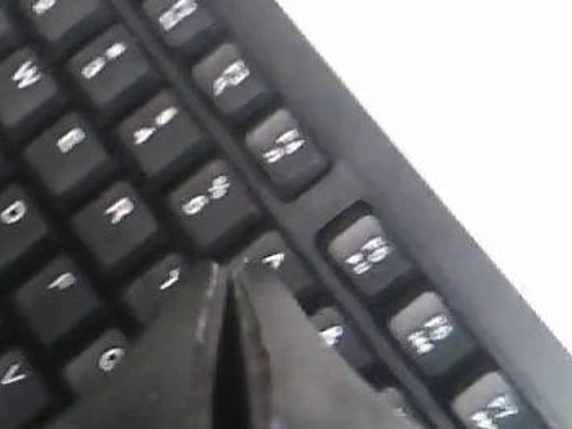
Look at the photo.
what sideways move puts the gripper in line with the keyboard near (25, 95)?
Left by 43 mm.
Using the camera on the wrist, should the hand be nudged up or down to point right at the keyboard?
Up.
